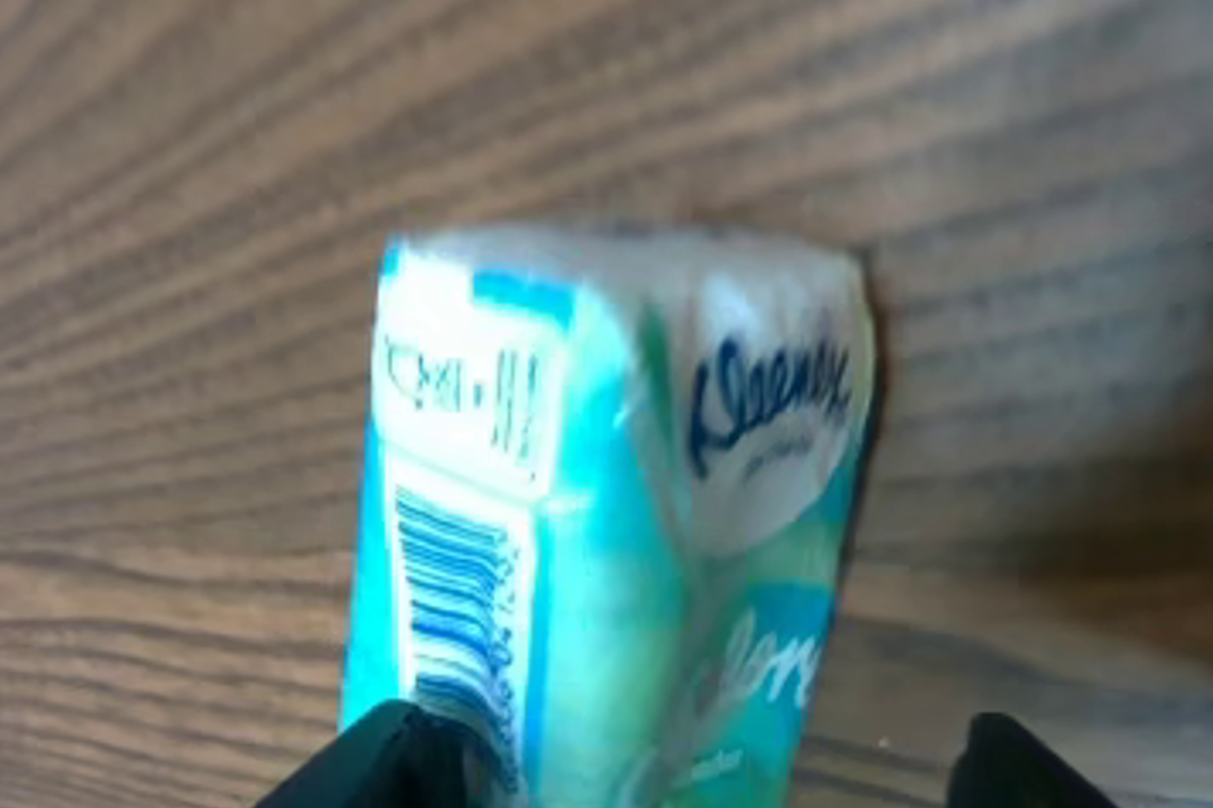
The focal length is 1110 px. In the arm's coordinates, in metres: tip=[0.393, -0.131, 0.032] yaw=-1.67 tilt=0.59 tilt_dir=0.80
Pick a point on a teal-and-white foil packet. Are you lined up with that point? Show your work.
Teal-and-white foil packet: pixel (618, 373)
Spot straight below the gripper: (684, 765)
Error right in the picture ≈ 0.002 m
Error up in the picture ≈ 0.035 m
Picture right, in the arm's axes = (cos(yaw), sin(yaw)) = (cos(-1.67), sin(-1.67)) = (-0.099, -0.995)
Picture up, in the arm's axes = (-sin(yaw), cos(yaw)) = (0.995, -0.099)
Move = error right · picture right + error up · picture up = 0.002 · (-0.099, -0.995) + 0.035 · (0.995, -0.099) = (0.035, -0.005) m
Target = tip + move = (0.393, -0.131) + (0.035, -0.005) = (0.428, -0.136) m
Length of the move = √(0.035² + (-0.005)²) = 0.035 m
Lined up (within 0.02 m)? 0.035 ≥ 0.02, so no
